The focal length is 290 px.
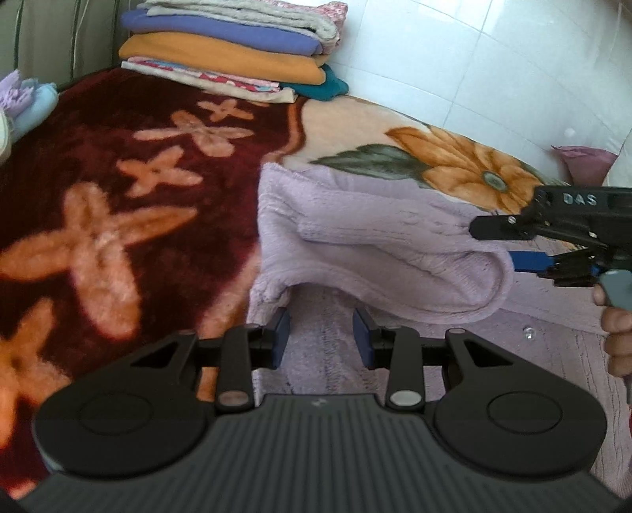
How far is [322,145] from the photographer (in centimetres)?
46.3

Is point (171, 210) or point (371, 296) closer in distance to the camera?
point (371, 296)

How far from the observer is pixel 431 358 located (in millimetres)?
90

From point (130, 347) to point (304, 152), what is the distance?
359 millimetres

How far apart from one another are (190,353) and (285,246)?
0.115 meters

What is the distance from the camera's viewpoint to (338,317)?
179 millimetres

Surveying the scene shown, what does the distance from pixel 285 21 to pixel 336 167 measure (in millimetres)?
346

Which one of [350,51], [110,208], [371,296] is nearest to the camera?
[371,296]

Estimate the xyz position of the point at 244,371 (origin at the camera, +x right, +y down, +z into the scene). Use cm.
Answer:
(-2.0, 3.5, 7.2)

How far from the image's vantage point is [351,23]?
2.026 feet

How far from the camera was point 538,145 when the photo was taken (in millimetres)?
783

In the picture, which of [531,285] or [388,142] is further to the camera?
[388,142]

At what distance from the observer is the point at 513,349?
0.622 ft

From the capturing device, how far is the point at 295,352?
158 millimetres

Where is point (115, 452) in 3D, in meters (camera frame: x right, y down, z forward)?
(-0.039, 0.040, 0.035)

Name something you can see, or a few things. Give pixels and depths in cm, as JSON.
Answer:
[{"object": "floor tiles", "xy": [474, 59], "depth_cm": 64.1}, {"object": "blanket", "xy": [118, 220], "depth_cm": 20.1}, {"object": "lilac garment", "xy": [379, 245], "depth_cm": 20.1}]

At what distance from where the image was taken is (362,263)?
0.635 feet

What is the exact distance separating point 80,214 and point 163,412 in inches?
8.94
